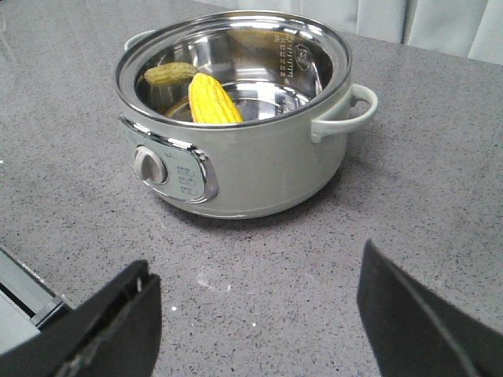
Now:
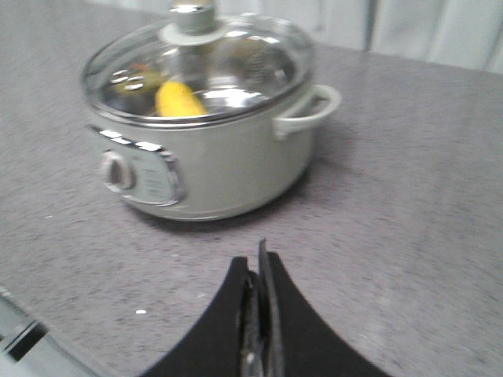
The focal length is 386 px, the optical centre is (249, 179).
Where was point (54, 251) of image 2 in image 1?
[87, 242]
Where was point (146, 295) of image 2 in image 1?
[178, 292]
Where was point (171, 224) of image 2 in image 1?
[202, 219]
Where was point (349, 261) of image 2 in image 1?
hidden
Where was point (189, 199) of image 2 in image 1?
[220, 198]
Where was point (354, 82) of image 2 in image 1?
[389, 77]
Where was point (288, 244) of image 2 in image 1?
[320, 247]
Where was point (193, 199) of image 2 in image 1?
[225, 197]
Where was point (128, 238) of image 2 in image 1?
[159, 232]
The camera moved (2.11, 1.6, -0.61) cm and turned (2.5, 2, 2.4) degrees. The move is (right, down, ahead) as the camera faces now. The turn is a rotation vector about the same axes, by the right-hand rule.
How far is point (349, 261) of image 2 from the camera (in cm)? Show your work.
In image 1: hidden, so can't triangulate
Depth by eye ≈ 37.4 cm
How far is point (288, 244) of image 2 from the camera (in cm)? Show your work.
In image 1: (320, 247)
Lens distortion: small
Without the rotation = (320, 247) rotated by (-2.5, -2, -2.4) degrees = (310, 261)
Shift in x = 310 − 288 = 22 px
Pixels from centre = 310 − 249 = 61 px
Depth = (focal length × move right − pixels from centre × move ahead) ÷ shift = (386 × 2.11 − 61 × (-0.61)) ÷ 22 = (814.46 − (-37.21)) ÷ 22 = 851.67 ÷ 22 = 38.7 cm
